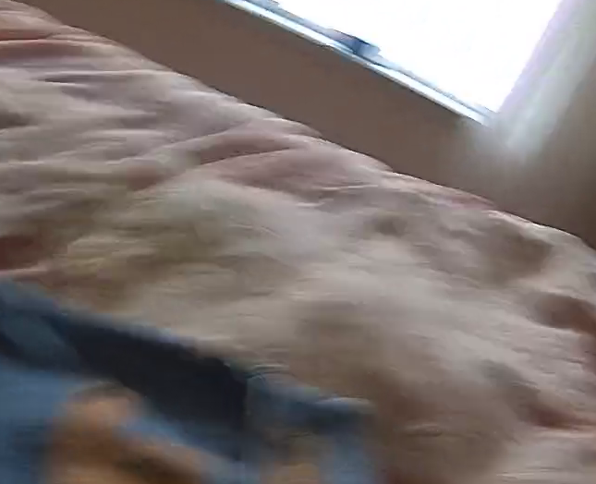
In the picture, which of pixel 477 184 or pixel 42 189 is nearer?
pixel 42 189

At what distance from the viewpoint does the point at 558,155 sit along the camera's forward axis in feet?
4.75

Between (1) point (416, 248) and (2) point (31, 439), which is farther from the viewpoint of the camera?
(1) point (416, 248)

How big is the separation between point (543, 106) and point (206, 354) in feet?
4.64

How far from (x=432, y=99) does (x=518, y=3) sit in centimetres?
83.1

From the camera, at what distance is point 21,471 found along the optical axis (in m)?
0.15

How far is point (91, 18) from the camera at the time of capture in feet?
5.22

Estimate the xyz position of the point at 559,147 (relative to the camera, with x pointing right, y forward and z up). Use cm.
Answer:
(57.3, 144.3, 22.2)

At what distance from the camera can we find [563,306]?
0.37 meters

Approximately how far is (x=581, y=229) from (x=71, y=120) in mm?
1352

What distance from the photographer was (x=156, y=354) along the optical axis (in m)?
0.20

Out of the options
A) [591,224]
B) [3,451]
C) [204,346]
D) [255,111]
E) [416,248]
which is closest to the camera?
[3,451]

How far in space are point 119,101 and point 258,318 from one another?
0.21m

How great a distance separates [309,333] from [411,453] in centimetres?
5.5

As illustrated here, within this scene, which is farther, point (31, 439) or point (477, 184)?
point (477, 184)

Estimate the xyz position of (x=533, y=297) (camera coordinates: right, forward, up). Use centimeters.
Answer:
(13.1, 36.8, -2.9)

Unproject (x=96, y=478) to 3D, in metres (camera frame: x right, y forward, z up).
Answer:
(-0.048, 0.152, -0.055)

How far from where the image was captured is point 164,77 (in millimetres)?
455

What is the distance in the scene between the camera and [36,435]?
15.7cm

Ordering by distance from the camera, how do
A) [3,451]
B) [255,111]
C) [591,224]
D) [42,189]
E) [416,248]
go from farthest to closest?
[591,224]
[255,111]
[416,248]
[42,189]
[3,451]

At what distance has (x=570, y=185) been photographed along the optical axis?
4.763ft

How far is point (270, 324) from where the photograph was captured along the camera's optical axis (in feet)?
0.77

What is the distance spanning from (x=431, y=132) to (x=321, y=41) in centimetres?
33.7
